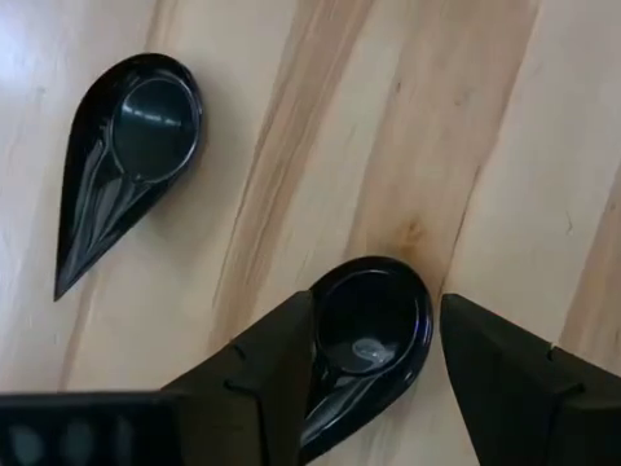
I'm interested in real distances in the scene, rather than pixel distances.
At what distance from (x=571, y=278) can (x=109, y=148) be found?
0.178m

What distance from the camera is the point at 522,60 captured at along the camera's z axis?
5.71 inches

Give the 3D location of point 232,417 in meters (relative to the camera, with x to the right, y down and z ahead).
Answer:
(-0.009, 0.022, 0.051)

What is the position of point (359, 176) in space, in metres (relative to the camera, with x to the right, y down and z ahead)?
(0.019, -0.021, 0.158)

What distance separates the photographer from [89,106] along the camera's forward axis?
0.165 metres

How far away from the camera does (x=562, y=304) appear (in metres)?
0.146

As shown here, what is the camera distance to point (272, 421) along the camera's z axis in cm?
6.8

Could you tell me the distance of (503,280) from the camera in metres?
0.150

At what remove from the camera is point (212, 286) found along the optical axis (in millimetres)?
171

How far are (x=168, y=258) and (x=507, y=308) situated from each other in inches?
5.27

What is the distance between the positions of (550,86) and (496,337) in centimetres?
11.1

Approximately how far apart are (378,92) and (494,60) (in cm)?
4.3

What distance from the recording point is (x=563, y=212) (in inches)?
5.70

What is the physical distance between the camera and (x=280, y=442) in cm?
7.4

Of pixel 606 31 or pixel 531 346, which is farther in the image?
pixel 606 31

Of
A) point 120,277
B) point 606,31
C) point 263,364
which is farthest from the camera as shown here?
point 120,277

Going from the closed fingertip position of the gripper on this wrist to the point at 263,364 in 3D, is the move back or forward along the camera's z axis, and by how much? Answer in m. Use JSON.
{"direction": "back", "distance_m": 0.040}

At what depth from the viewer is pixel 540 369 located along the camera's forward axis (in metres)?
0.064

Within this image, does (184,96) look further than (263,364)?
Yes

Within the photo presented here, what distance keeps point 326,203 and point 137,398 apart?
0.421 feet

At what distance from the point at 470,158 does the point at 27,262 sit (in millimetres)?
187

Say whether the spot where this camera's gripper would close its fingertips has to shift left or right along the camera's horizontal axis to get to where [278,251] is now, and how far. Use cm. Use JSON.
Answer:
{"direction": "left", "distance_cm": 3.0}

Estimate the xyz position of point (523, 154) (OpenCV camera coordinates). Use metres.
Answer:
(0.077, -0.028, 0.147)

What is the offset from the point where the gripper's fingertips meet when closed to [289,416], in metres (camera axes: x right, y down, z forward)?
(-0.022, 0.016, -0.027)

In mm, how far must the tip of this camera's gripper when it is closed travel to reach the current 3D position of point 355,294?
42

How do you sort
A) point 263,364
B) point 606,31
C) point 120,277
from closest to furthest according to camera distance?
point 263,364
point 606,31
point 120,277

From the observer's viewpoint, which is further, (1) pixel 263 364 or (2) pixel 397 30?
(2) pixel 397 30
